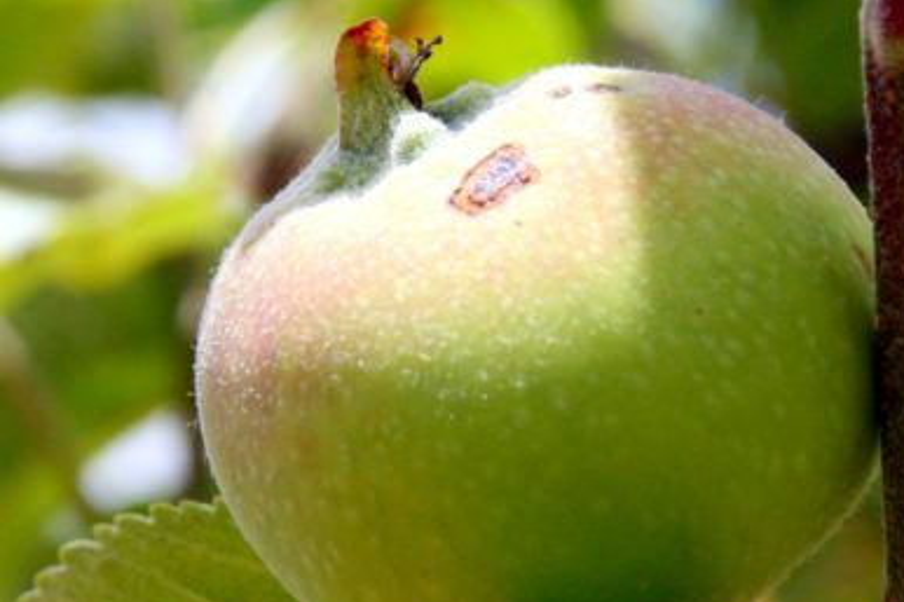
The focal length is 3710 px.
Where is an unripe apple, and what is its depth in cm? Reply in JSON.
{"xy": [544, 364], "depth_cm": 25.6}
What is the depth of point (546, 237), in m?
0.259
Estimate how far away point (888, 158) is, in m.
0.255
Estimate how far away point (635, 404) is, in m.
0.257
